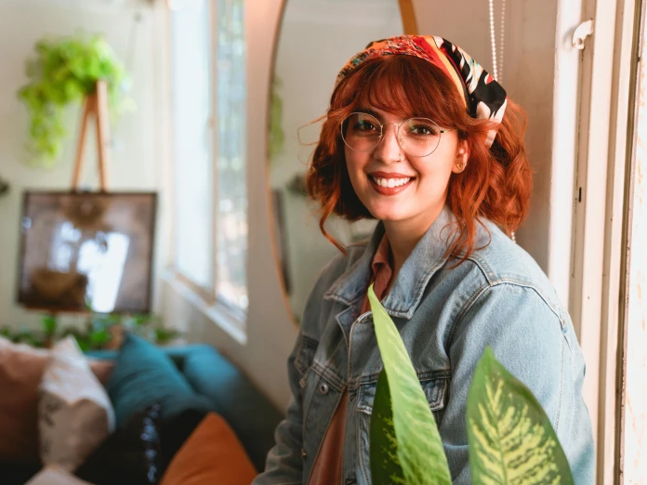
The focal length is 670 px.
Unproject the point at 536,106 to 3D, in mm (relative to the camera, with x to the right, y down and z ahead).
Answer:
(340, -217, 1066)

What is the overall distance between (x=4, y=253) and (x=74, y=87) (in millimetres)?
1266

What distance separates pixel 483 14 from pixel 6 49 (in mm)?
3979

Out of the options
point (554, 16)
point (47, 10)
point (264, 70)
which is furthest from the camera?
point (47, 10)

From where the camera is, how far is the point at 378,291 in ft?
3.74

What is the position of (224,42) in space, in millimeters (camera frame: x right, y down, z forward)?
(-486, -983, 3268)

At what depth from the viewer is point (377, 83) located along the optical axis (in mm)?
945

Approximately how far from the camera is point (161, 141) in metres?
4.65

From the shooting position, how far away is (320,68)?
5.71 ft

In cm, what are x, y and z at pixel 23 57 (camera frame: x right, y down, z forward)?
(-194, -120, 430)

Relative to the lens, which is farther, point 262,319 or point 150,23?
point 150,23

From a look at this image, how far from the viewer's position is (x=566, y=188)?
104cm

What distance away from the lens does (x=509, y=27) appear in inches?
43.4

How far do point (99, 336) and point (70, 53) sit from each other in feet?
5.53

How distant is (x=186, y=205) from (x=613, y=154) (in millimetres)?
3570

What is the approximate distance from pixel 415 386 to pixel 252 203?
83.1 inches

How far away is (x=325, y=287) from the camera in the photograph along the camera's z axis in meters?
1.24

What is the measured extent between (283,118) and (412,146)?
1127 mm

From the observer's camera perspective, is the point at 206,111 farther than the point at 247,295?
Yes

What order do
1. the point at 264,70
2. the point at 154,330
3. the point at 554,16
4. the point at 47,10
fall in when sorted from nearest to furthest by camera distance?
1. the point at 554,16
2. the point at 264,70
3. the point at 154,330
4. the point at 47,10

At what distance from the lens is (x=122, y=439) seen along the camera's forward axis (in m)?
1.84

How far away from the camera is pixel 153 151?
15.4ft

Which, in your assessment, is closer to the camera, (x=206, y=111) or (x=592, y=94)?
(x=592, y=94)
